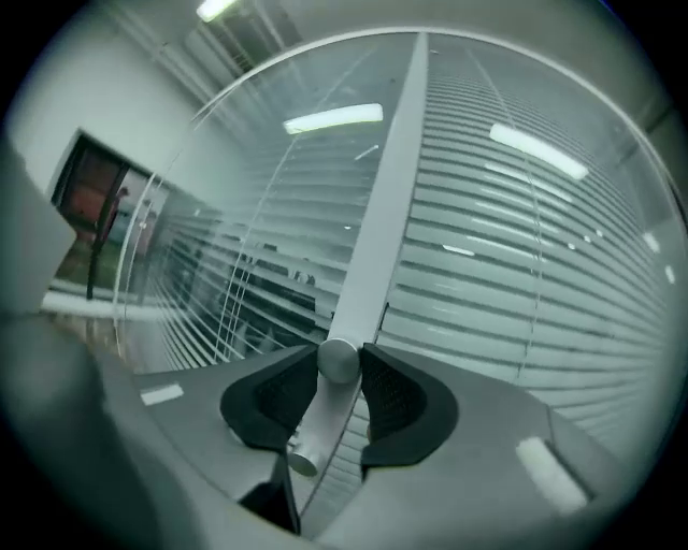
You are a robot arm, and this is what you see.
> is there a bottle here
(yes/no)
No
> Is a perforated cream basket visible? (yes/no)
No
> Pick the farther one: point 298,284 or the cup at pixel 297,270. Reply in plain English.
I can't tell, because I don't see any cup.
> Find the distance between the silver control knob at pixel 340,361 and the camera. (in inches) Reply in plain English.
Roughly 3.7 inches.
